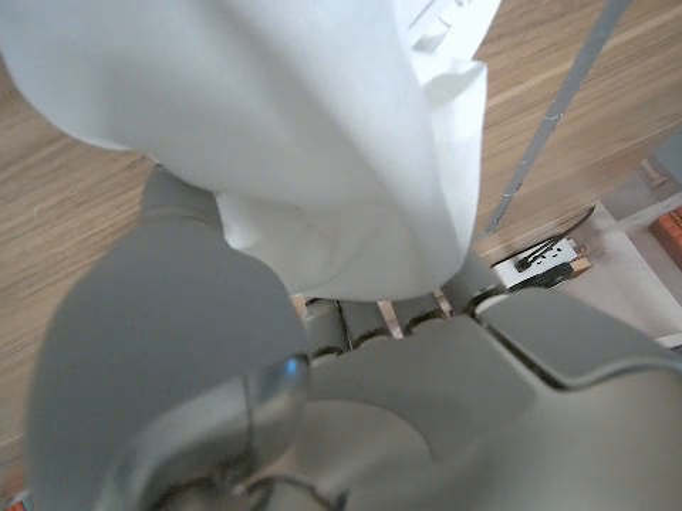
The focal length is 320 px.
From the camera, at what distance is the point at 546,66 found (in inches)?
7.33

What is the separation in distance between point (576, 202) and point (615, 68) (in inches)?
11.20

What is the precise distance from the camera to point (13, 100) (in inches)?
3.87

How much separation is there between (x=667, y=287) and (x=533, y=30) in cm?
63.7

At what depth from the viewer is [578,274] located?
62.0cm

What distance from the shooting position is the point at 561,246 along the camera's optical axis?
580mm

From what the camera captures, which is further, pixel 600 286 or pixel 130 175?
pixel 600 286

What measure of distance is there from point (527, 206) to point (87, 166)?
0.419 metres

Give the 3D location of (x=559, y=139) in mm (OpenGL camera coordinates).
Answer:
(184, 90, -274)

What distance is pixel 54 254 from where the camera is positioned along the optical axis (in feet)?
0.514

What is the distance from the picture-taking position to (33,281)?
0.167 metres

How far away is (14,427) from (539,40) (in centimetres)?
56.7

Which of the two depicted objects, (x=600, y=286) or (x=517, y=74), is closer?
(x=517, y=74)

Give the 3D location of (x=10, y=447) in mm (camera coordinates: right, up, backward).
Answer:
(-421, -226, -388)

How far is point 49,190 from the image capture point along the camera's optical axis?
5.04 inches

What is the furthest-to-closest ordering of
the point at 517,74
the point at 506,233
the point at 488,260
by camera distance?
the point at 488,260 > the point at 506,233 > the point at 517,74

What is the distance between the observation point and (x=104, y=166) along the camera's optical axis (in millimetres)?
129

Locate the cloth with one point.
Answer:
(299, 128)
